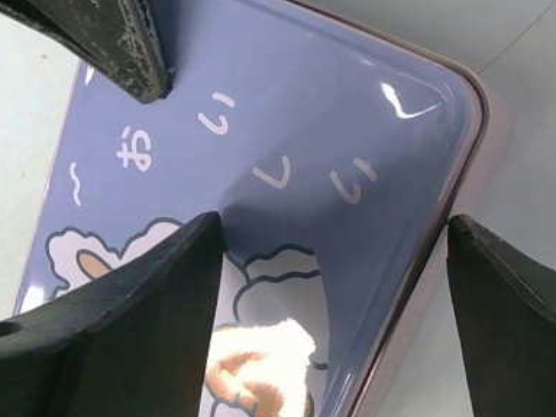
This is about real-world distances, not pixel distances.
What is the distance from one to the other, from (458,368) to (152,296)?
4.77 inches

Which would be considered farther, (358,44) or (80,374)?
(358,44)

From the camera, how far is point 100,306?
0.298ft

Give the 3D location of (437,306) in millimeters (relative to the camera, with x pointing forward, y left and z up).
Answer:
(183, -52, -32)

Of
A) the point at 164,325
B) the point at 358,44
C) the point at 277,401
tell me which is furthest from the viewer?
the point at 277,401

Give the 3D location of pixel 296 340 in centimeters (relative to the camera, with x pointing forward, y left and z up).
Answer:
(14.2, -0.5, -3.2)

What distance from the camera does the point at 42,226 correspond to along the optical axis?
0.608ft

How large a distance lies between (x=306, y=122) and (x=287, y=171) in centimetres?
1.3

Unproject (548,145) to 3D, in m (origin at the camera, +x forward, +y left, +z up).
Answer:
(0.162, -0.081, 0.019)

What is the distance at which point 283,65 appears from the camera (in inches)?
5.35

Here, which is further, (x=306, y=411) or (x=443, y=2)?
(x=443, y=2)

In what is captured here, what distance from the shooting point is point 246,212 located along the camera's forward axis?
5.76 inches

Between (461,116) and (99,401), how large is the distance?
0.278 ft

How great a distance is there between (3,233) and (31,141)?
0.158 feet

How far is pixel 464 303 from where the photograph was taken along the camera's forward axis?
12.8 centimetres

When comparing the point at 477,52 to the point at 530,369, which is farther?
the point at 477,52

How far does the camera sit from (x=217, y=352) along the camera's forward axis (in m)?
0.155

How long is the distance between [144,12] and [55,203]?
0.072m

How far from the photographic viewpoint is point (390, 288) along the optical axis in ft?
0.419

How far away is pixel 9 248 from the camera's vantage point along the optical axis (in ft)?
0.942

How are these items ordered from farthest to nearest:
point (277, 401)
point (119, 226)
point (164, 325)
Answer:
point (119, 226) → point (277, 401) → point (164, 325)

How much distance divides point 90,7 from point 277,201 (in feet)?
0.211

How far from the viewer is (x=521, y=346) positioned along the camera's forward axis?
3.43 inches
